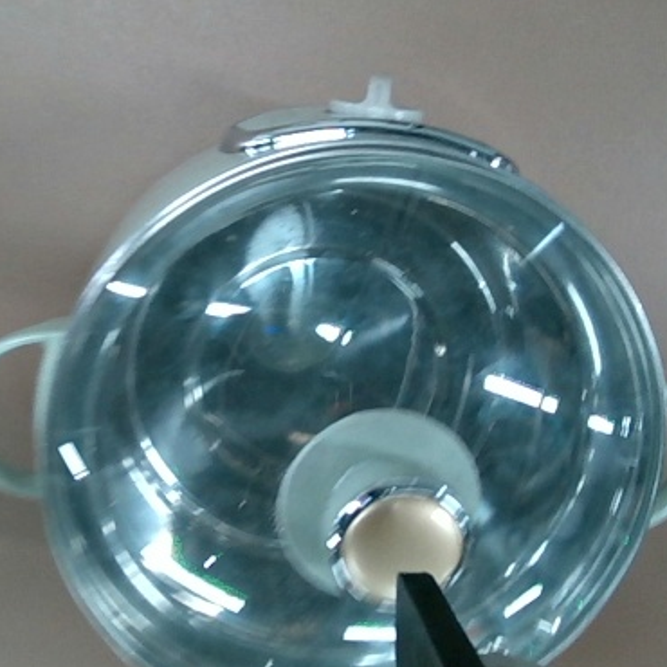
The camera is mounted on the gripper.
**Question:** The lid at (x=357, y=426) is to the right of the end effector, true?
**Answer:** yes

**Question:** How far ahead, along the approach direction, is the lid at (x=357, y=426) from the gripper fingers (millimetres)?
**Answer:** approx. 62 millimetres

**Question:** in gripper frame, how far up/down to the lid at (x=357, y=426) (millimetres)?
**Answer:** up by 24 millimetres

